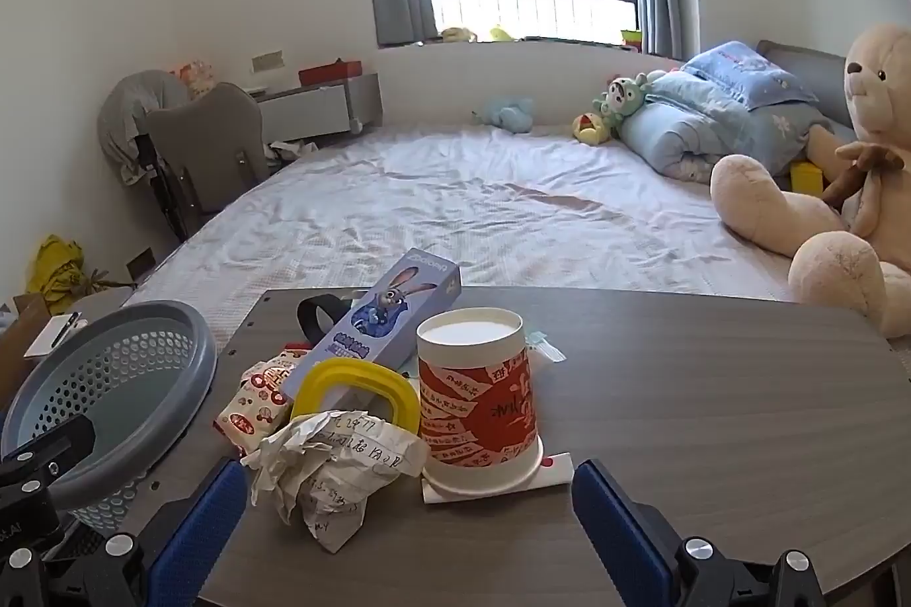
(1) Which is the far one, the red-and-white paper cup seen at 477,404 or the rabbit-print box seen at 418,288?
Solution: The farther one is the rabbit-print box.
